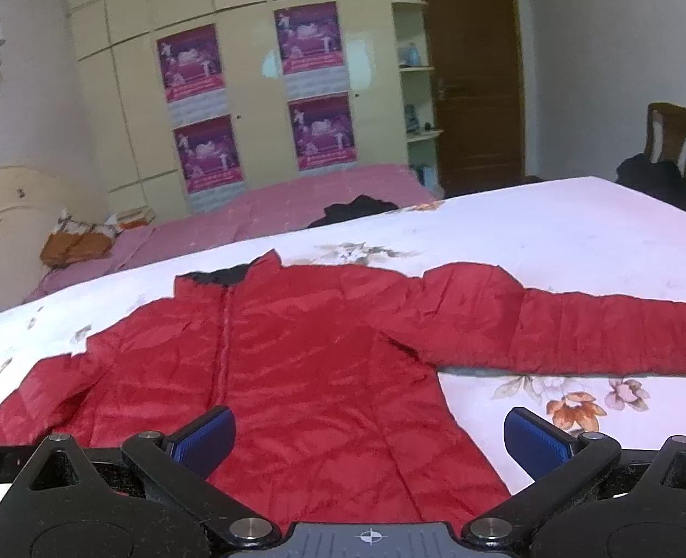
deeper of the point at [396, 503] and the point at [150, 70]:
The point at [150, 70].
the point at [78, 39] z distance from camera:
181 centimeters.
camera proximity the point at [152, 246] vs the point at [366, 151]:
The point at [152, 246].
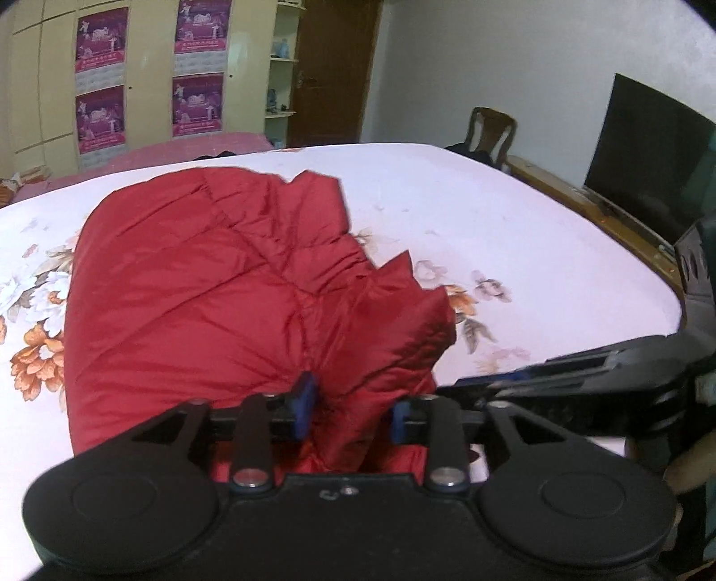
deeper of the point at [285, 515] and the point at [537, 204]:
The point at [537, 204].
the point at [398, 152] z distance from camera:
81 centimeters.
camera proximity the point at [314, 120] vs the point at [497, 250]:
The point at [497, 250].
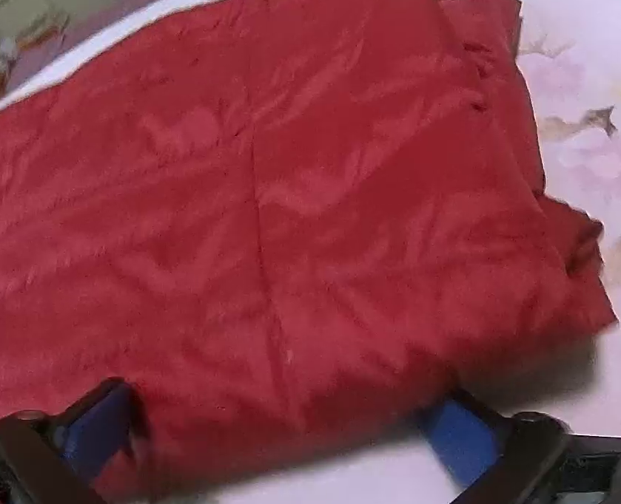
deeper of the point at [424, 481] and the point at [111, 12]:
The point at [111, 12].
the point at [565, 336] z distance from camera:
10 centimeters.
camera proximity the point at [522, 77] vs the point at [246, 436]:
The point at [246, 436].
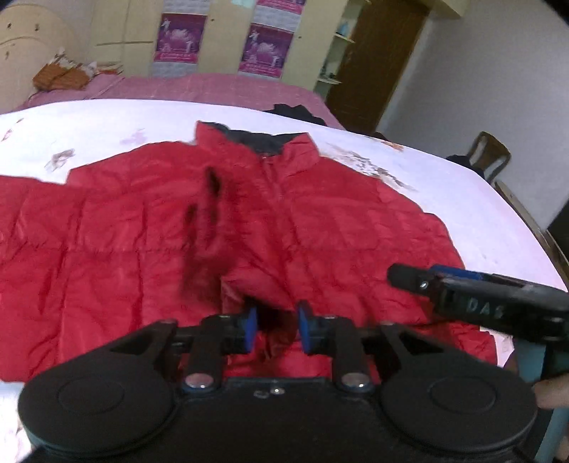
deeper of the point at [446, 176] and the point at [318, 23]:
The point at [318, 23].
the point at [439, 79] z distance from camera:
201 centimeters.
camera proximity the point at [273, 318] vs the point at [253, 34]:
The point at [273, 318].
